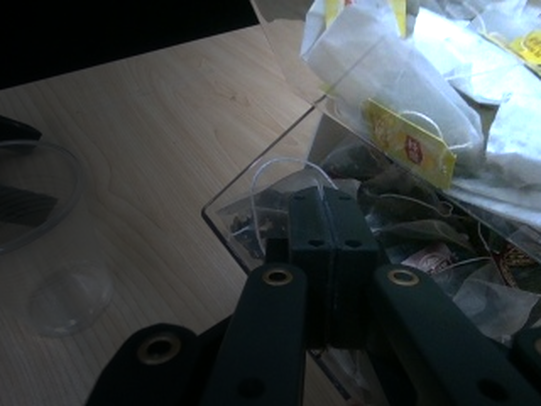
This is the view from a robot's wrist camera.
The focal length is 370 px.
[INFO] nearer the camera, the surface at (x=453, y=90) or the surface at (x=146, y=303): surface at (x=453, y=90)
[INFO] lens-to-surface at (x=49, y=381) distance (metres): 0.195
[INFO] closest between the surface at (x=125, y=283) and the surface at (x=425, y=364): surface at (x=425, y=364)
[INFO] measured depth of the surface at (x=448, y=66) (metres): 0.090
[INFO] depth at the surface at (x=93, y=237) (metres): 0.194
